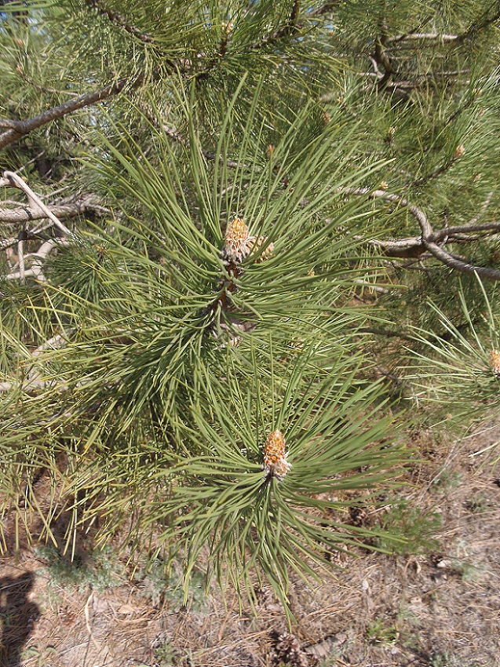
Looking through the camera, the small pine cone at pixel <275, 457> is about 12.4 inches away.
As for the spot at pixel <89, 17> and the small green plant at pixel <82, 569>, the farther away is the small green plant at pixel <82, 569>.
Along the camera's viewing axis, the spot at pixel <272, 53> is 17.7 inches out.
The picture puts the spot at pixel <404, 170> at a depth of 23.2 inches.
The spot at pixel <476, 485> appears at a camera distance of 33.5 inches.
